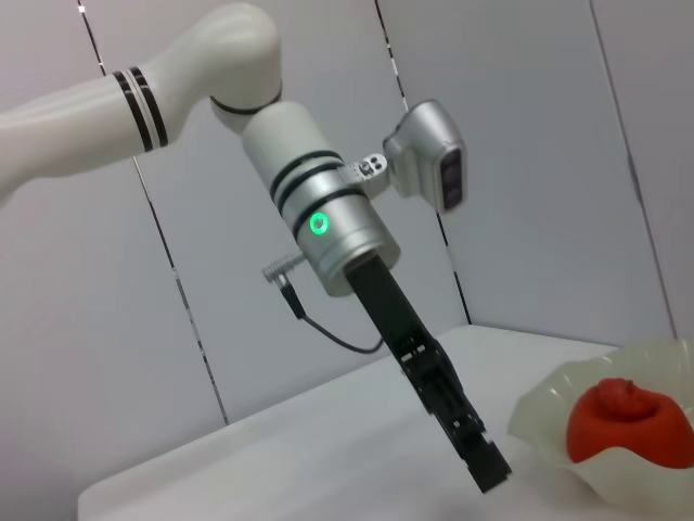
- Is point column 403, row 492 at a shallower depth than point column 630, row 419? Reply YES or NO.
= NO
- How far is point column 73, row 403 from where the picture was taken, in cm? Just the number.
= 83.8
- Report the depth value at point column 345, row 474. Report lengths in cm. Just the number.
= 64.4
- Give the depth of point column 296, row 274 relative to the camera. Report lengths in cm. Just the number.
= 94.5
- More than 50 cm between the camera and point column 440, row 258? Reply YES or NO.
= YES
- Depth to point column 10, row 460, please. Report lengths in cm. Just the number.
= 81.1
